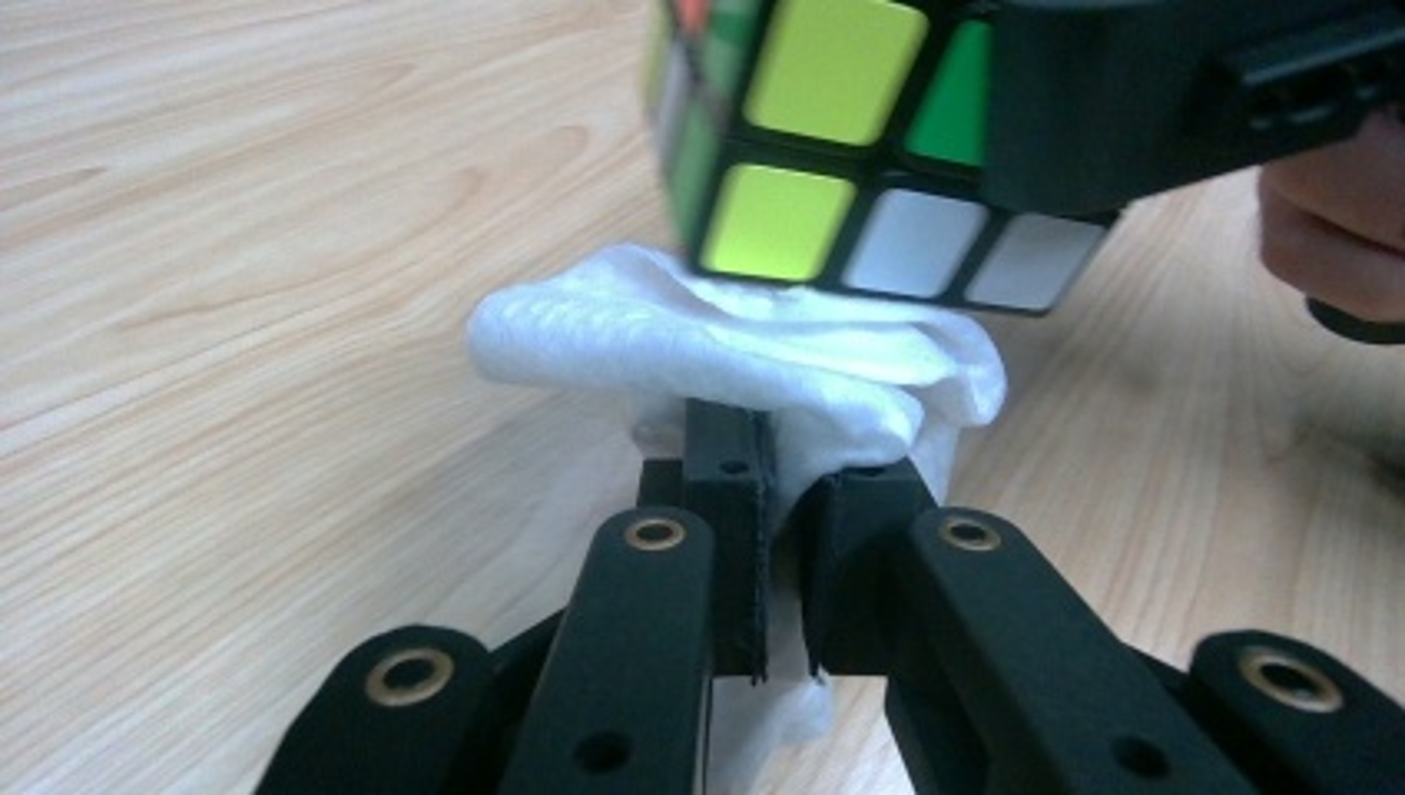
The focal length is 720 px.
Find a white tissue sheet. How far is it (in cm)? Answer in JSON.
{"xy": [869, 372], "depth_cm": 8.8}
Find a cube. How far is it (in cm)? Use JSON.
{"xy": [816, 94], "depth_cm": 7.2}
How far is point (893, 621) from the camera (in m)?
0.079
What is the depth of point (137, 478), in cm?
13.3
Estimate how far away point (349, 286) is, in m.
0.174
